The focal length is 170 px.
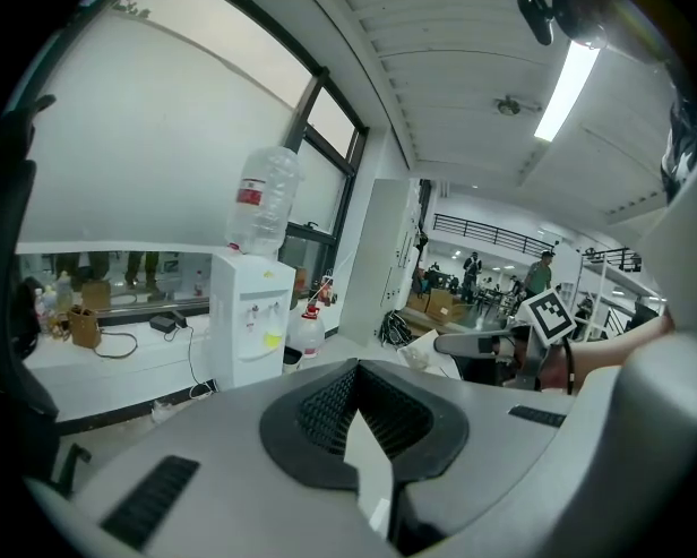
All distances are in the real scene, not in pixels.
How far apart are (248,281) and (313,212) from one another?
126.5cm

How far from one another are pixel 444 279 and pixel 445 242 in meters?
4.80

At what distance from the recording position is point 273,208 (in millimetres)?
651

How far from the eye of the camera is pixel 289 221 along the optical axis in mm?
1434

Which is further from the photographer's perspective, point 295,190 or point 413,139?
point 413,139

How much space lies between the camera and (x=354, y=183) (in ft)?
6.37

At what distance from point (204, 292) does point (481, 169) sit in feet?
13.56

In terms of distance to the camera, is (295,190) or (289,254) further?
(289,254)

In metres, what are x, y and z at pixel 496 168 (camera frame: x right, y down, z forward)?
(2.415, -1.857, 1.974)

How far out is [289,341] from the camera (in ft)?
4.09

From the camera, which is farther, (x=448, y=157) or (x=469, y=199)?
(x=469, y=199)

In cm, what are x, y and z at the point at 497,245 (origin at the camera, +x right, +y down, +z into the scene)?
(657.2, -154.1, 602.3)

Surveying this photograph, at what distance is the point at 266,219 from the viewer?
2.115ft

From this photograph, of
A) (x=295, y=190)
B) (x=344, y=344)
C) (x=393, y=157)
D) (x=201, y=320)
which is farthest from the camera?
(x=393, y=157)

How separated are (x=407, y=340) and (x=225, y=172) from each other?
2.42m

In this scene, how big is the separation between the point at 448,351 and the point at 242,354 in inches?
31.30

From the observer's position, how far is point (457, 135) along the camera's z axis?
5.662 feet

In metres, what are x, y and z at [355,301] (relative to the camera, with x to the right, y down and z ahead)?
(0.083, 0.260, 1.936)

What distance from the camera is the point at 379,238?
1797mm

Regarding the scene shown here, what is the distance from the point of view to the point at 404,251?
2.02m

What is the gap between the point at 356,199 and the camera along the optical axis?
1926 mm

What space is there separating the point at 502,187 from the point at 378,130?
2.25m

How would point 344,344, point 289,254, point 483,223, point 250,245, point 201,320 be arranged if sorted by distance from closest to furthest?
1. point 250,245
2. point 201,320
3. point 289,254
4. point 344,344
5. point 483,223
